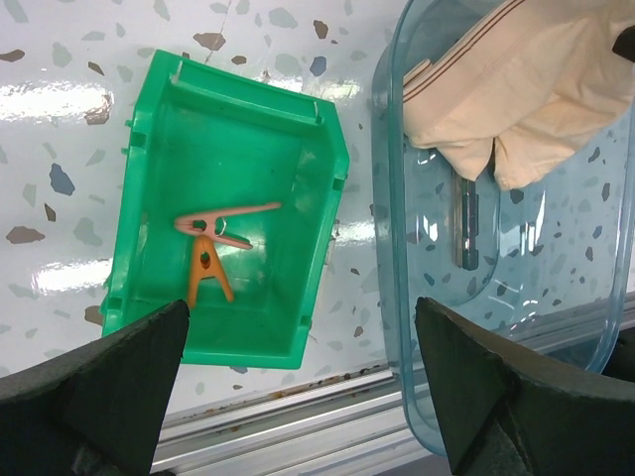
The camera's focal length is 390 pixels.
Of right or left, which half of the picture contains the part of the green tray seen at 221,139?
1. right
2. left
2.
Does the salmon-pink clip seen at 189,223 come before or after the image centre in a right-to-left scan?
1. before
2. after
2.
